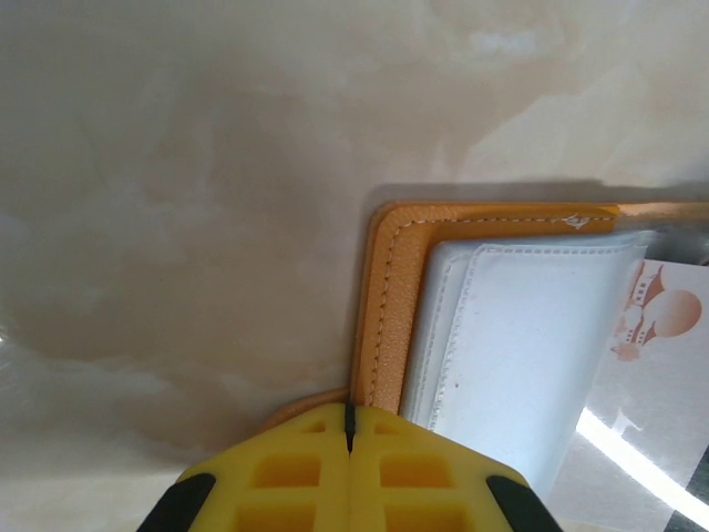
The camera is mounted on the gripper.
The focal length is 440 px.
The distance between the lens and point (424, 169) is 7.8 cm.
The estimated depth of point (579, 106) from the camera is 8.6 cm.
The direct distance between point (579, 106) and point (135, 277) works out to 8.8 cm.
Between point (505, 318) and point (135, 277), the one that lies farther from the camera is point (505, 318).
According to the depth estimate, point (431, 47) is 6.9 cm from the camera.
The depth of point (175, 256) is 6.8 cm.
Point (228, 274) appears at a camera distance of 7.3 cm.
